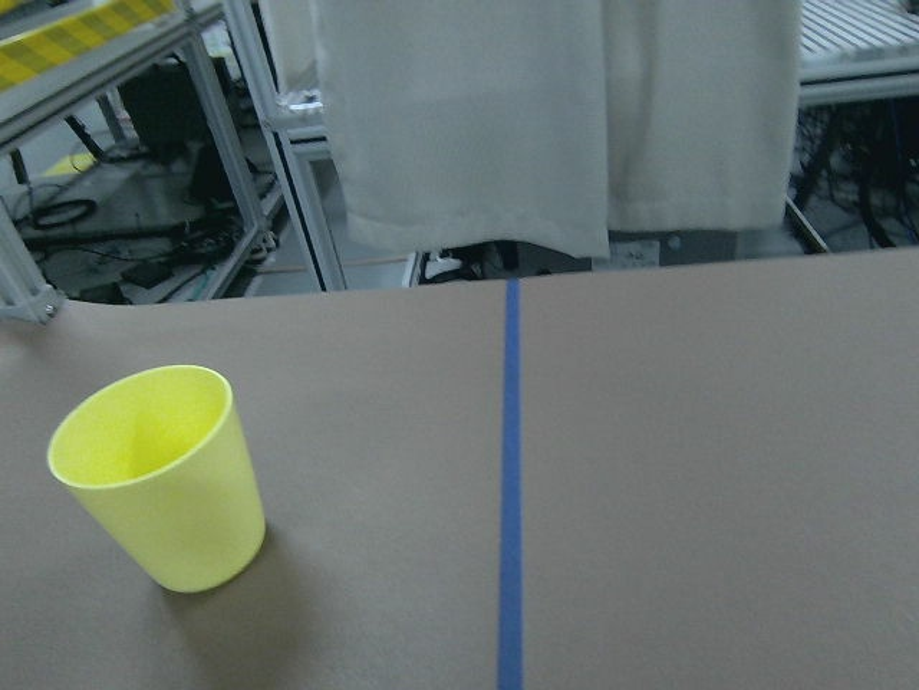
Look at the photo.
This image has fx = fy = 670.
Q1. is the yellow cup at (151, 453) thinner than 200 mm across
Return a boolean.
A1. true

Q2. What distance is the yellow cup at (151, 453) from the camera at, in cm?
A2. 32.0

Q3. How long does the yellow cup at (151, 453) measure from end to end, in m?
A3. 0.102

